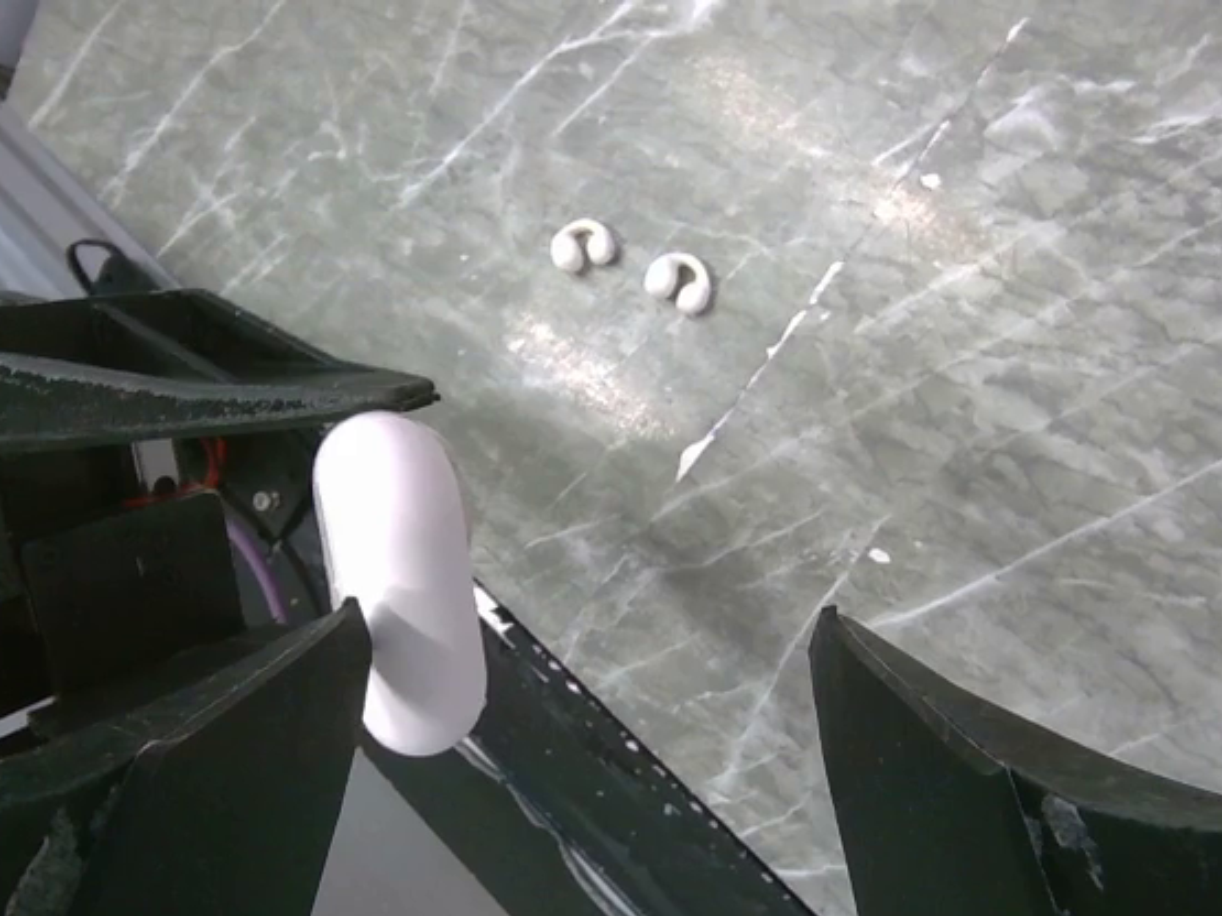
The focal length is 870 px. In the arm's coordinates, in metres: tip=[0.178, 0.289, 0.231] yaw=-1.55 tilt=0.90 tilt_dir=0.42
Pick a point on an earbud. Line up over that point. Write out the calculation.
Earbud: at (584, 232)
Spot straight below the gripper: (850, 537)
Gap right in the picture: about -0.115 m
Gap up in the picture: about 0.129 m
Picture right, in the arm's axes = (cos(yaw), sin(yaw)) = (cos(-1.55), sin(-1.55)) = (0.021, -1.000)
Picture up, in the arm's axes = (-sin(yaw), cos(yaw)) = (1.000, 0.021)
Move = gap right * picture right + gap up * picture up = -0.115 * (0.021, -1.000) + 0.129 * (1.000, 0.021) = (0.127, 0.118) m
Target = tip + move = (0.178, 0.289) + (0.127, 0.118) = (0.305, 0.407) m
Distance to move = sqrt(0.127^2 + 0.118^2) = 0.173 m
Lined up already (within 0.02 m)? 0.173 >= 0.02, so no
